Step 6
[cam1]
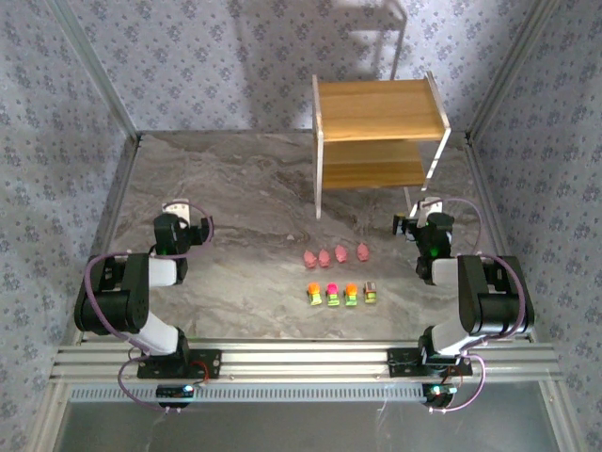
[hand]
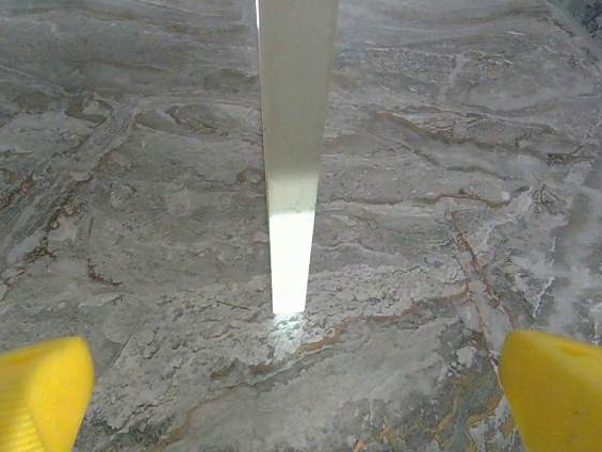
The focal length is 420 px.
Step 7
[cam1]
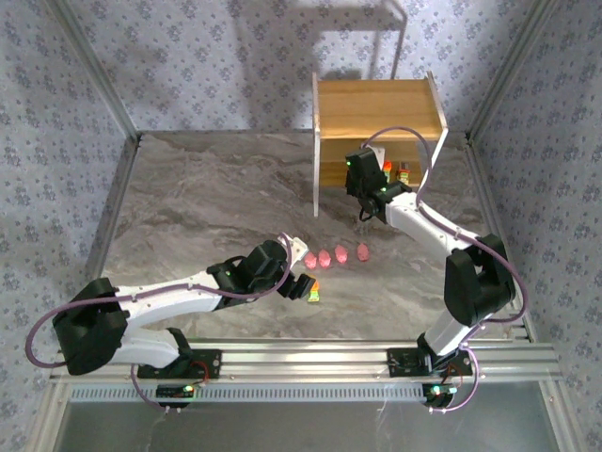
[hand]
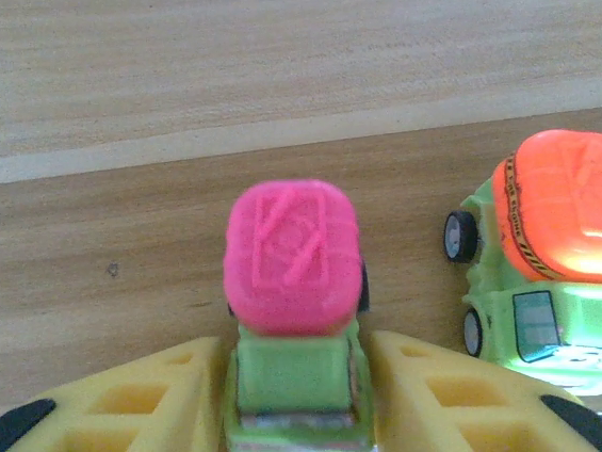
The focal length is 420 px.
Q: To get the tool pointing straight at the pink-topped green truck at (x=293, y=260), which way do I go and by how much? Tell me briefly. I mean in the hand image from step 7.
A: Approximately 0.1 centimeters left and 3.1 centimeters up.
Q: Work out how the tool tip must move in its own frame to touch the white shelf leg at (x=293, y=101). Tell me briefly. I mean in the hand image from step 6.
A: Approximately 0.1 centimeters left, 5.5 centimeters up and 0.8 centimeters forward.
